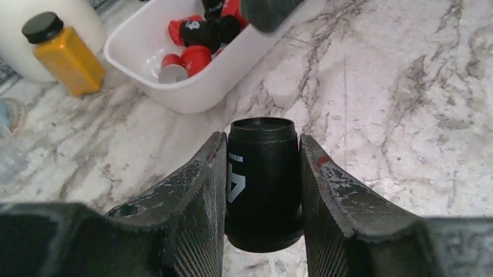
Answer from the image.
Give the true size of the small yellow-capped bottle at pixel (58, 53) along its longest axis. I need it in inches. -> Roughly 4.4 inches at its longest.
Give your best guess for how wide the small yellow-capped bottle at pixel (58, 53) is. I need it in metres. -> I'd say 0.055 metres.
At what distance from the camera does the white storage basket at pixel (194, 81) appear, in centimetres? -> Depth: 36.6 centimetres.
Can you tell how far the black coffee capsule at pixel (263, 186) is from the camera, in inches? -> That's 5.0 inches.
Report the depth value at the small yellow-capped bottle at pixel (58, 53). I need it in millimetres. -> Estimated at 427 millimetres.
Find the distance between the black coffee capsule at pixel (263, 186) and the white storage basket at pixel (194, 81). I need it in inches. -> 10.0 inches
